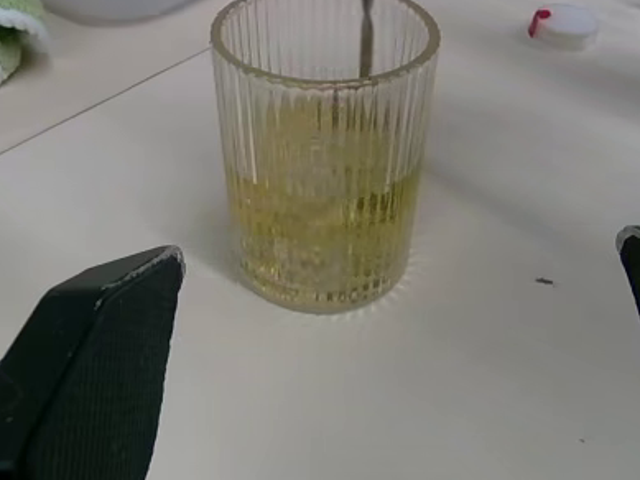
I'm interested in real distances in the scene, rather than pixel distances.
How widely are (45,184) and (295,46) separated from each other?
13.2 cm

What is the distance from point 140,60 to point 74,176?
0.102 meters

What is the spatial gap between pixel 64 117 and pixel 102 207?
7.5 cm

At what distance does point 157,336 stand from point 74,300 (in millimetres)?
19

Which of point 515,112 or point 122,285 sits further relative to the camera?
point 515,112

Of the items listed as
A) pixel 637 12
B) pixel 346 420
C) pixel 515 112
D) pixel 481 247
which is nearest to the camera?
pixel 346 420

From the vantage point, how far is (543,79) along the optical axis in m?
0.347

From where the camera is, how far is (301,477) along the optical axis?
0.188m

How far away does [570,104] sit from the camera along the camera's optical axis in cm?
32.9

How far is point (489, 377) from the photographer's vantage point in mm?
212

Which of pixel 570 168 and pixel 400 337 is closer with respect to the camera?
pixel 400 337

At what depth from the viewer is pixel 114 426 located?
0.075 metres

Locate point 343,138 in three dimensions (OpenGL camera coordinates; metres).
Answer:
(0.007, 0.029, -0.187)

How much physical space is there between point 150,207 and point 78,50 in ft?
0.493

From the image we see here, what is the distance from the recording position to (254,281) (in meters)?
0.240

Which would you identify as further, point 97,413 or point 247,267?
point 247,267

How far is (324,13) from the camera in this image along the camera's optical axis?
22.1 cm

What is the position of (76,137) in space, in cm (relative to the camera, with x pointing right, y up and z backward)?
(-11.5, 4.9, -30.8)

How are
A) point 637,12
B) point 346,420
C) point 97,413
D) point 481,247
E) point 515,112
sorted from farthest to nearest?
point 637,12 > point 515,112 > point 481,247 > point 346,420 > point 97,413

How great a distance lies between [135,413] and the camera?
0.270 ft

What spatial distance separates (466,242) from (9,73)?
250 millimetres

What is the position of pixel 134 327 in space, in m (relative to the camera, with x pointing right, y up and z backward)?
(-0.023, -0.011, -0.082)

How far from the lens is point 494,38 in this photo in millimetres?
381
